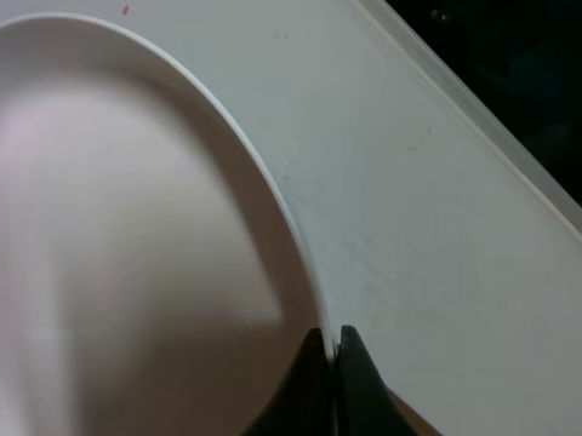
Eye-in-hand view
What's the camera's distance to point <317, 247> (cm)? Somewhere near 54.3 cm.
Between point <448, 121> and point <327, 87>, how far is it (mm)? Roughly 144 mm in a straight line.
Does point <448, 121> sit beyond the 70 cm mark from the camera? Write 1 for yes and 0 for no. 0
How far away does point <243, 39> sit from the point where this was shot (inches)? The camera is 18.1 in from point <243, 39>.
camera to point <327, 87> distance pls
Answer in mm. Somewhere near 456 mm.
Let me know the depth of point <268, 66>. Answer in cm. It's 46.3 cm away.
